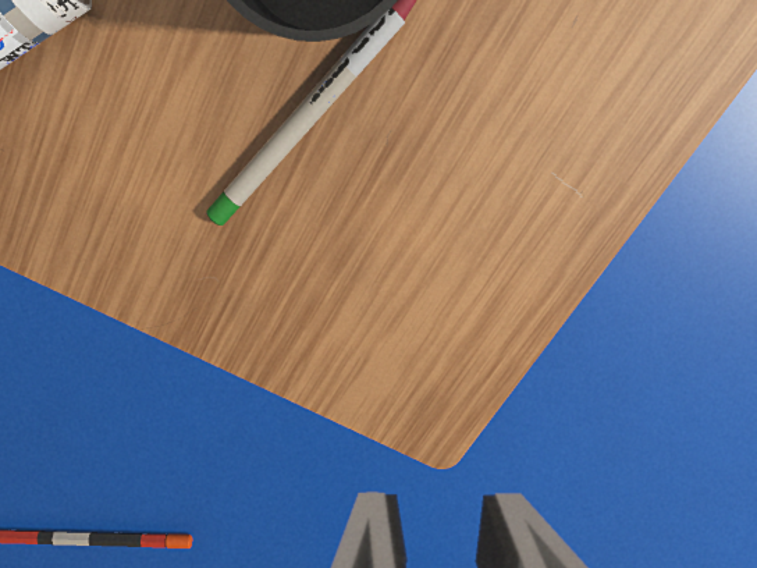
Sideways adjustment for the pencil seen at x=73, y=538? Reply in plain English. Answer: Roughly 7 inches to the left for the pencil seen at x=73, y=538.
How far is the pen seen at x=309, y=110 from the end of the gripper fingers? Tell me briefly. Answer: Something like 8 inches.
can u tell if pixel x=18, y=202 is left or right of gripper
Answer in a sentence. Answer: The answer is left.
Which vertical adjustment, up or down in the camera picture, aims the jaws straight at the pencil seen at x=73, y=538? Tell me briefly. Answer: Down, in its own frame.
how far till the fingertips are even with the pencil seen at x=73, y=538
Tell me briefly. Answer: Approximately 8 inches.
Shift the hand to face pixel x=319, y=567: how much over and up or down? Answer in a sentence. Answer: Go 1 inch to the left and 8 inches down.
How far in front of the end effector tip, along its axis, is pixel x=18, y=202? Tell me briefly. Answer: 8 inches along the approach axis.
On the wrist camera, does the arm need to shift up or down to be pointed dead at pixel x=18, y=202? Tell me briefly. Answer: Up, as the camera sees it.
